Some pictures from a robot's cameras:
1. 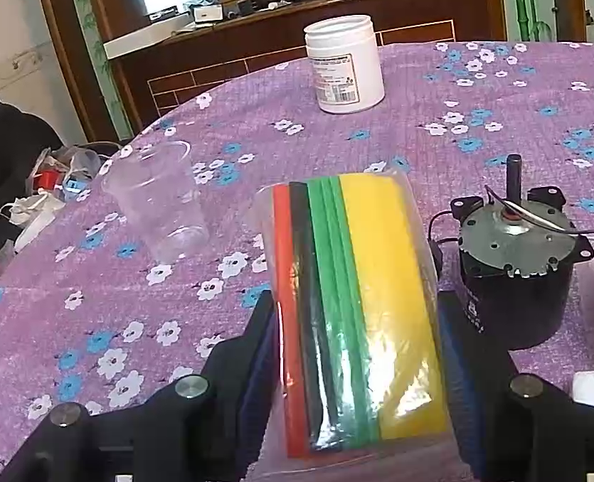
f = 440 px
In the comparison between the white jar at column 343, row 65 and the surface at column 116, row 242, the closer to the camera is the surface at column 116, row 242.
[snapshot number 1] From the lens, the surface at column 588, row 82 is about 42.8 centimetres away.
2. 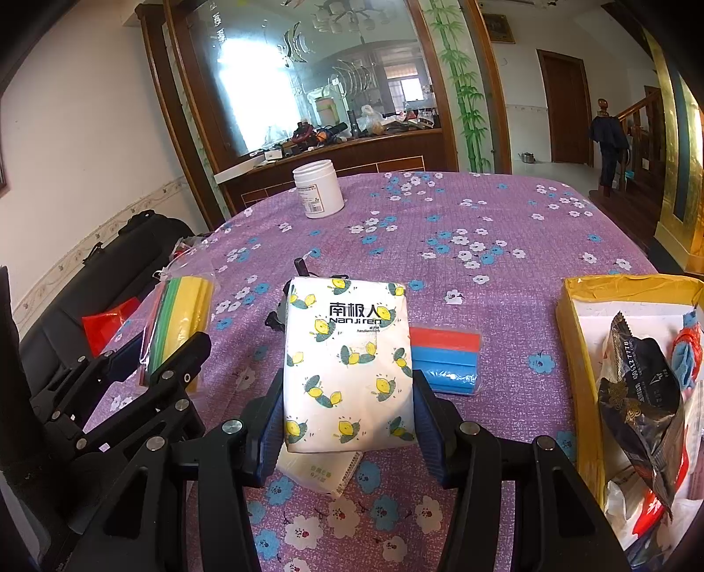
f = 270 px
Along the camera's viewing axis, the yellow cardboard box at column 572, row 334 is 14.6 centimetres out.
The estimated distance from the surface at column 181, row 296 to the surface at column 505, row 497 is 24.4 centimetres.
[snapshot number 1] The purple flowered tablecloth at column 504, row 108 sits 42.0 centimetres from the camera.
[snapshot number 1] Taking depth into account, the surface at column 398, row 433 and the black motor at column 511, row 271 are 10.3 centimetres apart.
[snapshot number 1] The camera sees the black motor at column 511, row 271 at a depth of 16.7 centimetres.
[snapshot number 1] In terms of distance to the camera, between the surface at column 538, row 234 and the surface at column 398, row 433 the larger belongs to the surface at column 538, row 234.
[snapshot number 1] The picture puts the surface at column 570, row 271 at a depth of 16.9 centimetres.
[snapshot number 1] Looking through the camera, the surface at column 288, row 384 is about 10.3 centimetres away.
